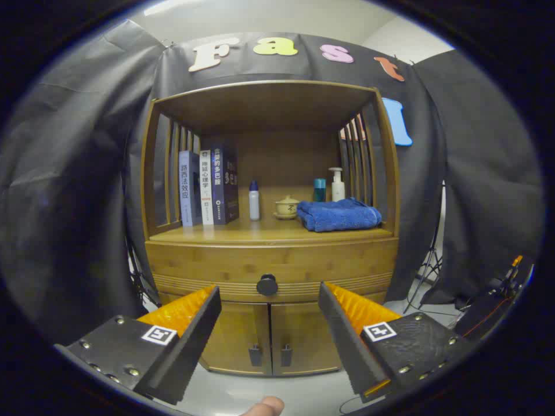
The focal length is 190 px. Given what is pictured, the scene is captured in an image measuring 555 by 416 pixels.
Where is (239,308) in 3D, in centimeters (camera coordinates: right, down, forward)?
(-7.7, 23.9, 33.6)

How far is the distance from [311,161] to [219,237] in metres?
0.489

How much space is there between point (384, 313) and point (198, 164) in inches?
24.39

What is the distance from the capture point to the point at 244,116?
0.518 meters

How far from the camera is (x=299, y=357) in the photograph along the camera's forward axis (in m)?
0.354

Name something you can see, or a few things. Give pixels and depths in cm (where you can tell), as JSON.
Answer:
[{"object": "folded blue towel", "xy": [339, 215], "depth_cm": 38.7}, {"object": "lidded cup", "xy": [287, 207], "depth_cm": 58.0}, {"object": "wooden countertop", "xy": [243, 232], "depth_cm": 41.9}, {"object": "round dark knob", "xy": [267, 285], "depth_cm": 29.6}, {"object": "tripod", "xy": [426, 272]}, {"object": "small bottle", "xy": [254, 200], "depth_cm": 59.4}]

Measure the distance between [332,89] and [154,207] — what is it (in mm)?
520

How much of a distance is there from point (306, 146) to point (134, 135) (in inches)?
29.15

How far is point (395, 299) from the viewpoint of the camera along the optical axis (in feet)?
2.828

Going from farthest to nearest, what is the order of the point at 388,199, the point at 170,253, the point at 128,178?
the point at 128,178
the point at 388,199
the point at 170,253

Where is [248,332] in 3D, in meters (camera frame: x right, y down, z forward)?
(-0.063, 0.325, 0.343)

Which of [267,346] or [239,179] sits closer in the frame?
[267,346]

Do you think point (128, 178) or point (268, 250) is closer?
point (268, 250)

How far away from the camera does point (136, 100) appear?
0.558 meters

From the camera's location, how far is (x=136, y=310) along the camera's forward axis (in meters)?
0.502

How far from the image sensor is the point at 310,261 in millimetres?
329

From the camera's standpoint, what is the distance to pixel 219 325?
340 millimetres

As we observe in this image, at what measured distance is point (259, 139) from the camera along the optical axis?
0.683 meters
